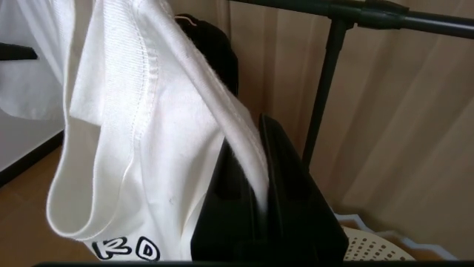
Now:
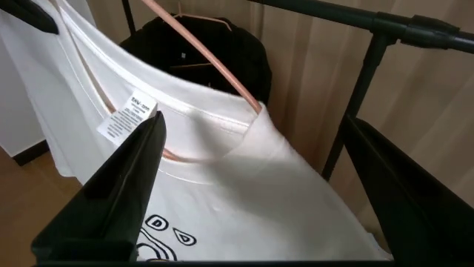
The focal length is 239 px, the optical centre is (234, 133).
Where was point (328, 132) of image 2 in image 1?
[306, 121]
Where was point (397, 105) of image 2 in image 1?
[367, 88]
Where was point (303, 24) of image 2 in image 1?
[269, 17]
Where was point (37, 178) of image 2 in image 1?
[11, 203]
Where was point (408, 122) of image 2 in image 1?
[379, 104]
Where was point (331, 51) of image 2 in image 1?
[299, 42]
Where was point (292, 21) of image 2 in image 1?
[258, 16]
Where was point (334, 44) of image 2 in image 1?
[301, 34]
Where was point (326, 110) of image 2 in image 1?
[301, 100]
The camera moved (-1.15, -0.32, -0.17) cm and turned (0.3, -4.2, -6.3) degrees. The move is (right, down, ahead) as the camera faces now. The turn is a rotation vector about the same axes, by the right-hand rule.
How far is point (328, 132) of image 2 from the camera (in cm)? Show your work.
Match in image 1: (306, 121)
Lens distortion: small
Corrected for the turn = (306, 121) rotated by (-0.3, 4.2, 6.3) degrees = (326, 131)
Parallax in x = 326 - 328 = -2 px, too small to triangulate
Depth ≈ 103.7 cm
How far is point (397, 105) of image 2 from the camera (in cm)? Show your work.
Match in image 1: (367, 88)
Lens distortion: small
Corrected for the turn = (367, 88) rotated by (-0.3, 4.2, 6.3) degrees = (395, 104)
Parallax in x = 395 - 397 = -2 px, too small to triangulate
Depth ≈ 78.7 cm
